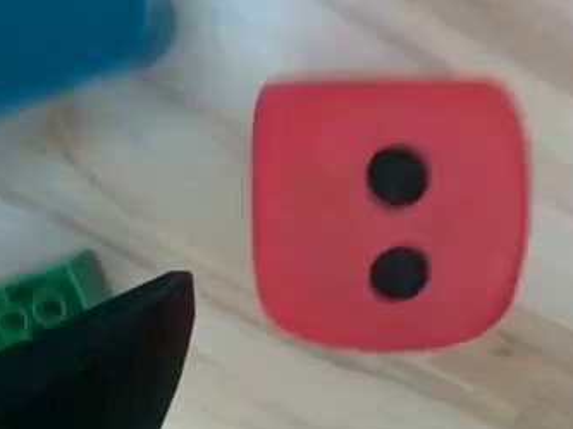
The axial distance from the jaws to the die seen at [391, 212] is 5.0 centimetres.
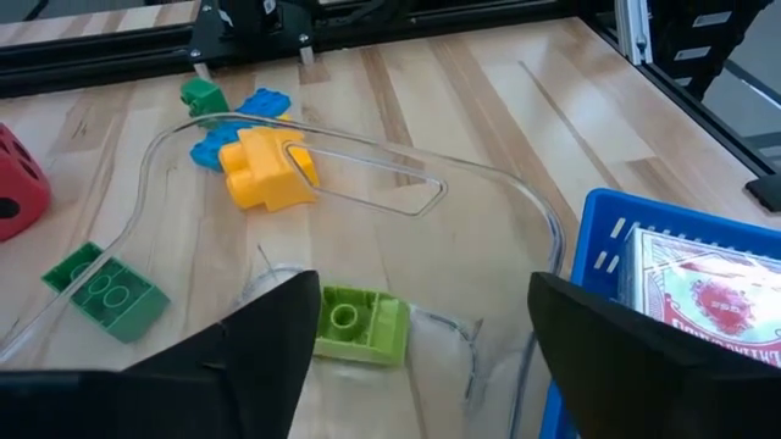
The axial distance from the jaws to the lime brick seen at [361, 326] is 7.2 centimetres.
